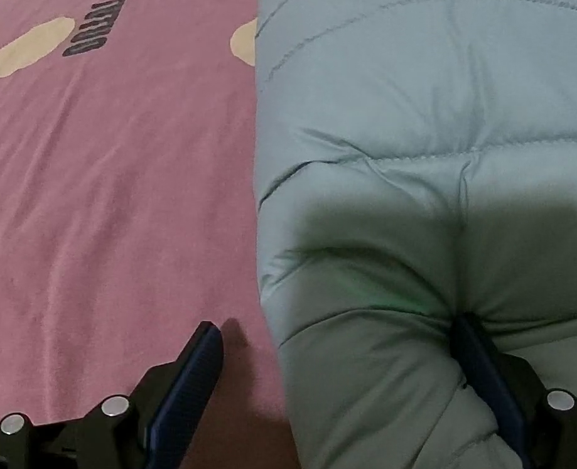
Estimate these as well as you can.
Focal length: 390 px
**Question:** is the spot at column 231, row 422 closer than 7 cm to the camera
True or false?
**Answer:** False

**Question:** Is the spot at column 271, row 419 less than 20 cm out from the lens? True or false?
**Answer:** True

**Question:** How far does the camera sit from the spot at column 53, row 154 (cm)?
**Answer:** 17.5 cm

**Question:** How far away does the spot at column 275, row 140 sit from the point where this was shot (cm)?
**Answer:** 11.4 cm

